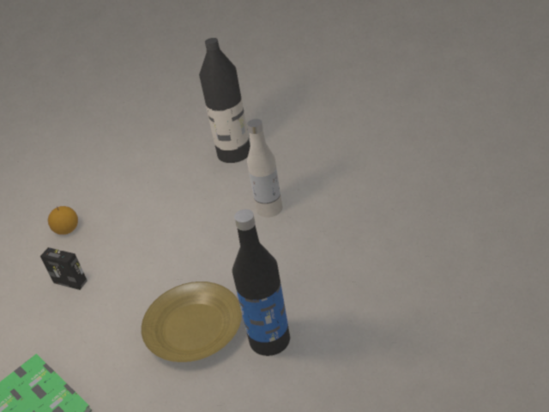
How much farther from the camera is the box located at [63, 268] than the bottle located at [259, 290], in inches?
10.2
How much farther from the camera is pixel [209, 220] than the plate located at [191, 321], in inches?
8.9
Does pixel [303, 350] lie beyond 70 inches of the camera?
no
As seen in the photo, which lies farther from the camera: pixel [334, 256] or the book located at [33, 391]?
pixel [334, 256]
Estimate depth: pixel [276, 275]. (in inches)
41.0
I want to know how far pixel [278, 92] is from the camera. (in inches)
72.2
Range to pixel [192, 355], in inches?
45.0
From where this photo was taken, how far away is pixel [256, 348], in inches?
44.7
